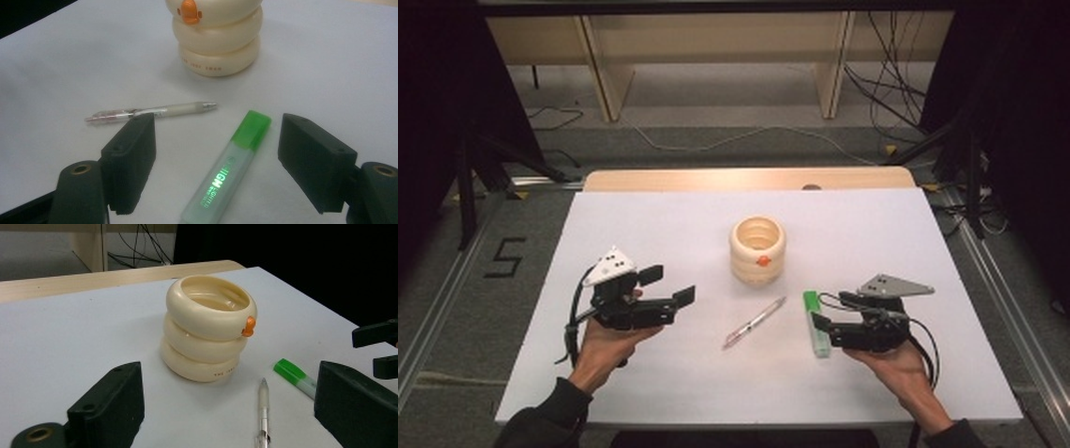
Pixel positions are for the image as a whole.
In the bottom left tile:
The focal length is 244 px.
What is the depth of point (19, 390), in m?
0.23
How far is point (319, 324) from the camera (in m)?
0.49
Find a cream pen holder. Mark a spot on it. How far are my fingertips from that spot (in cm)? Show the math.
Where the fingertips would meet: pixel (232, 372), depth ~ 11.2 cm
Cream pen holder: pixel (210, 327), depth ~ 23.7 cm
Ahead = object depth - fingertip depth = 23.7 - 11.2 = 12.5 cm
Right of the fingertips ~ -1.0 cm
Down from the fingertips ~ -3.6 cm
Distance = sqrt(ahead**2 + right**2 + down**2) = sqrt(12.5**2 + (-1.0)**2 + (-3.6)**2) = 13.0 cm
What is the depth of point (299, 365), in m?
0.37
